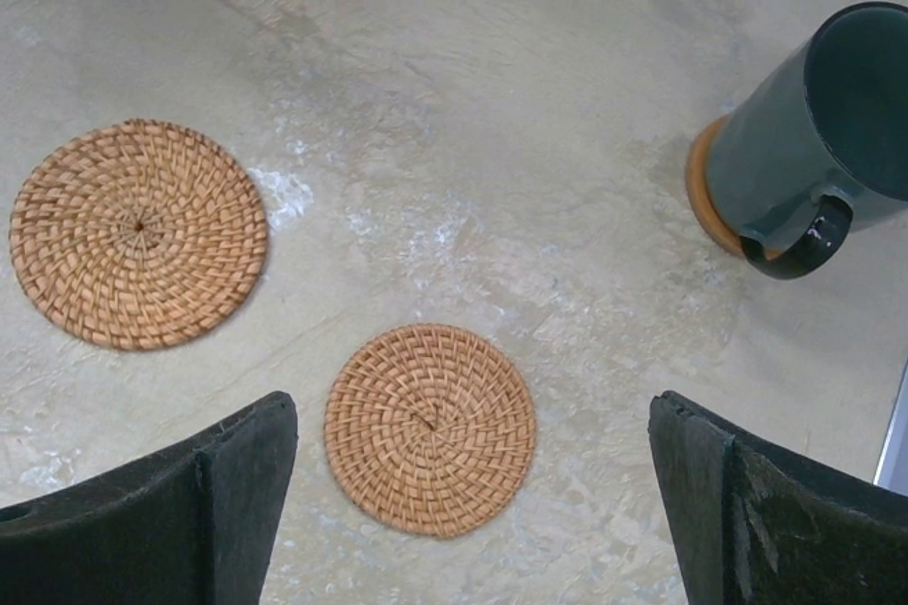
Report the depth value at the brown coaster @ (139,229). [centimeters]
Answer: Around 27.1 centimeters
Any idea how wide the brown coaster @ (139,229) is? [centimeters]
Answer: Around 10.7 centimeters
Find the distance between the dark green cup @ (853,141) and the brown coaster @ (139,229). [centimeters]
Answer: Around 36.0 centimeters
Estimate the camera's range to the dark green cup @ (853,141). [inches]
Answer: Around 12.4 inches
